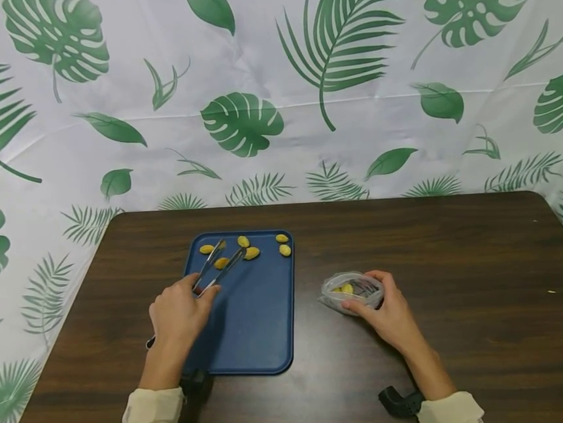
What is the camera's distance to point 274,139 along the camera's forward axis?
61.5 cm

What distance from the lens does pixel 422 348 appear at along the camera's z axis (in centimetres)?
44.7

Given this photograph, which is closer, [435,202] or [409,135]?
[409,135]

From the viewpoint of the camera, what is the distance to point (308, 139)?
61.5 cm

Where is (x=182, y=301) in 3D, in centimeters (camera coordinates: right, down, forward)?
(-14.5, 14.6, 45.9)

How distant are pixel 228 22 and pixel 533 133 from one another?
60.3 cm

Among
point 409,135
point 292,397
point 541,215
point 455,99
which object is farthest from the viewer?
point 541,215

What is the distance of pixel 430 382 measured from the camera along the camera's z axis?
42.1 cm

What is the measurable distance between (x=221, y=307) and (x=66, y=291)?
332 mm

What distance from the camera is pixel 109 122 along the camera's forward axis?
23.48 inches

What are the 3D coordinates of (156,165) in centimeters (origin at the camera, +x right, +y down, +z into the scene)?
(-26.4, -10.7, 67.5)

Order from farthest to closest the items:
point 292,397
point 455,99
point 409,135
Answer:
point 409,135, point 455,99, point 292,397

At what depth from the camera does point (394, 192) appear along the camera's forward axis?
0.721 metres

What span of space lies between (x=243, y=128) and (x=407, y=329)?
474mm

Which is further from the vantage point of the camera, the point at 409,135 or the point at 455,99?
the point at 409,135

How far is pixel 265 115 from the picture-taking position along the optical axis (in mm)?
571

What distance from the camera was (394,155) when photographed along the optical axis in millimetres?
645

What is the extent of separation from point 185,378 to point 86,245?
0.411 meters

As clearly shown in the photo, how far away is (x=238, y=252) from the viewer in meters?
0.586

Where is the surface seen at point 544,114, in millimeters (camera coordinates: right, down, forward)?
(494, -202, 572)

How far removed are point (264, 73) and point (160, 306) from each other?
433 millimetres

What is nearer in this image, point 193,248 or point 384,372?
point 384,372

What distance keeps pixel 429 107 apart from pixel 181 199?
1.860ft
